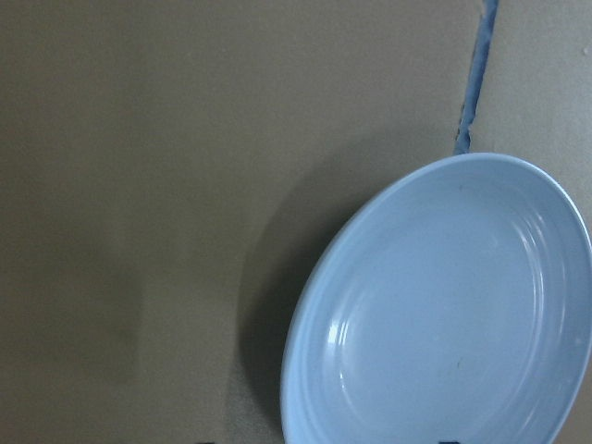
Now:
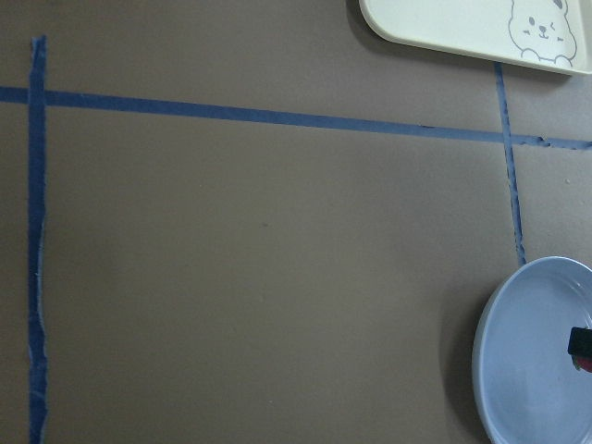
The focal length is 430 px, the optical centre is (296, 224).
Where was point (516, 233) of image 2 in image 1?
[465, 108]
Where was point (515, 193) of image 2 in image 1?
[487, 36]
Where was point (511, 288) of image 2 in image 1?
[423, 196]
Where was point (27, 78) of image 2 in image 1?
out of view
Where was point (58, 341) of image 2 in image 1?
out of view
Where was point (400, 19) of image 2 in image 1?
out of view
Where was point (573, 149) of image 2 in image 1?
out of view
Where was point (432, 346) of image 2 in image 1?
[237, 262]
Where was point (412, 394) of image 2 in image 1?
[169, 338]
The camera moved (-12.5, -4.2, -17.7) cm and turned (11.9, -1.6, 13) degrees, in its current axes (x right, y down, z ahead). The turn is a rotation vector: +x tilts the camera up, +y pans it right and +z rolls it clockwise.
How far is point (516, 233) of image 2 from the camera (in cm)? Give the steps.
In image 1: (465, 108)
Lens distortion: small
Corrected for the turn = (465, 108) rotated by (-11.9, 1.6, -13) degrees = (452, 164)
Parallax in y = 164 - 233 = -69 px
Pixels from centre = 164 - 224 = -60 px
Depth = (focal length · move down - pixels from centre · move ahead) / parallax = (430 · (-4.2) - (-60) · (-17.7)) / (-69) = (-1806 - 1062) / (-69) = -2868 / (-69) = 41.6 cm
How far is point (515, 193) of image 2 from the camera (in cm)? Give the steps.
In image 1: (487, 36)
Lens distortion: small
Corrected for the turn = (487, 36) rotated by (-11.9, 1.6, -13) degrees = (452, 97)
Parallax in y = 97 - 193 = -96 px
Pixels from centre = 97 - 224 = -127 px
Depth = (focal length · move down - pixels from centre · move ahead) / parallax = (430 · (-4.2) - (-127) · (-17.7)) / (-96) = (-1806 - 2247.9) / (-96) = -4053.9 / (-96) = 42.2 cm
